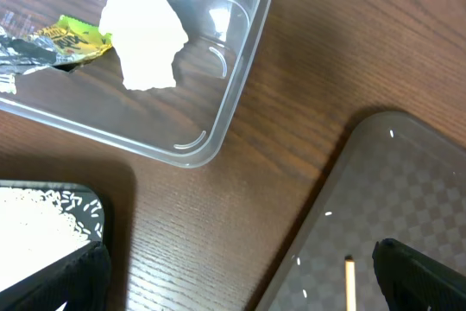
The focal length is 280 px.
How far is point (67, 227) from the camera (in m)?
0.234
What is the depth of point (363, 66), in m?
0.280
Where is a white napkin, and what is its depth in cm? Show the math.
Pixel: (141, 22)
Endpoints: (113, 45), (183, 45)
Apparent span = 183 − 113 = 70 px
Actual span ≈ 6.0 cm
Distance = focal length × actual span ÷ apparent span = 280 × 6.0 ÷ 70 = 24.0 cm
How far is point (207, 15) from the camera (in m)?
0.268
